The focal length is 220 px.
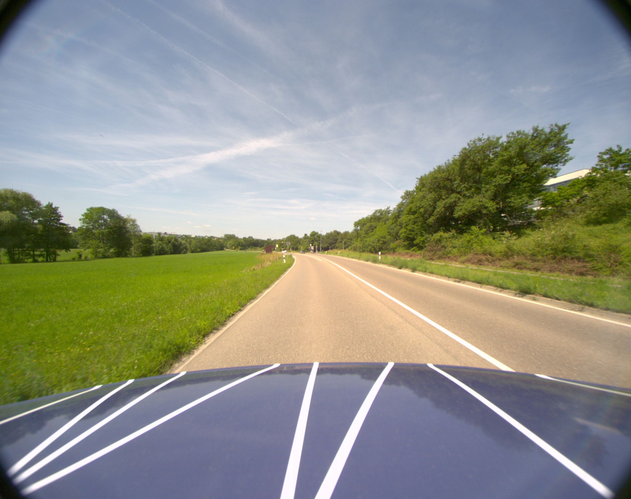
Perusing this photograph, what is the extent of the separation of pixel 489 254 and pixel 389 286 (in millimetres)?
10295

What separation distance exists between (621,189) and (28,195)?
337 feet

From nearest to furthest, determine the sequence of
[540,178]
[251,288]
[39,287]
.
[251,288] < [39,287] < [540,178]

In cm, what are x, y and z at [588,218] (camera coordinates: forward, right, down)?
(1521, 1867, -227)

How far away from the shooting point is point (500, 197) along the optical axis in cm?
2315

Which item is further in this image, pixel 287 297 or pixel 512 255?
pixel 512 255

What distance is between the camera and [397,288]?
29.4 feet

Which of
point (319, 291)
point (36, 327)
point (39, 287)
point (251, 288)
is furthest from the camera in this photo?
point (39, 287)

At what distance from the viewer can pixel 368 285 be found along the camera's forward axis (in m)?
9.89

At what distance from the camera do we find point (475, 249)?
16911 mm

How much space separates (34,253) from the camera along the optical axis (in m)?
59.3

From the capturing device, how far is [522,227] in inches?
808

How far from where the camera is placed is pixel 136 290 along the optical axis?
11270mm

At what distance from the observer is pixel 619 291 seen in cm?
695

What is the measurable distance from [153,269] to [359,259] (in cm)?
2449

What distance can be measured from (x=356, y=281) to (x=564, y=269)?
9613 millimetres

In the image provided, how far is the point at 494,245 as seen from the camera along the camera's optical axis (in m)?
18.5

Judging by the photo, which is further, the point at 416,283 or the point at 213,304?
the point at 416,283

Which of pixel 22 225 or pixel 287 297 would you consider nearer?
pixel 287 297

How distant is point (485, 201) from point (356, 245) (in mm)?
48396

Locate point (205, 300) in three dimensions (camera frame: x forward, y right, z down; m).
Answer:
(7.11, -3.57, 1.54)

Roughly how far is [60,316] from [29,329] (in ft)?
3.84

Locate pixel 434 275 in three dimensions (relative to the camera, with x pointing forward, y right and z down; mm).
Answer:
(11652, 6176, 1225)
